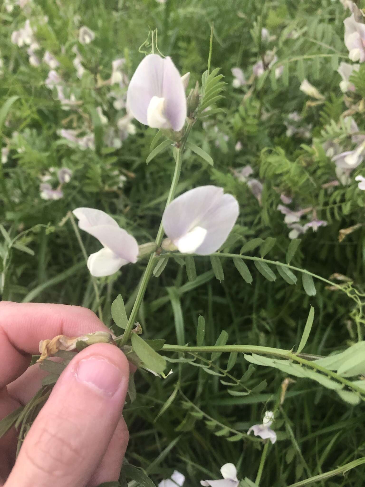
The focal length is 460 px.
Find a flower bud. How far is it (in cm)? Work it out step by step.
Pixel: (193, 99)
Edges: (189, 116), (197, 81)
Apparent size = √((197 - 189)² + (116 - 81)²) = 36 px
Physical size ≈ 1.1 cm
Distance = focal length · physical size / apparent size = 460 · 1.1 / 36 = 14.1 cm
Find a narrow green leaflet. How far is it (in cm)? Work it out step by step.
Pixel: (306, 330)
Edges: (299, 353), (313, 308)
Apparent size = √((313 - 299)² + (353 - 308)²) = 47 px
Physical size ≈ 1.6 cm
Distance = focal length · physical size / apparent size = 460 · 1.6 / 47 = 15.7 cm
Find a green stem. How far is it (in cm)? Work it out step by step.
Pixel: (158, 243)
Edges: (125, 343), (189, 124)
Apparent size = √((189 - 125)² + (343 - 124)²) = 228 px
Physical size ≈ 7.0 cm
Distance = focal length · physical size / apparent size = 460 · 7.0 / 228 = 14.1 cm
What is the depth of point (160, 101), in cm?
13.7
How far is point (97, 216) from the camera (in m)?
0.138
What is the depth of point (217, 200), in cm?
13.1
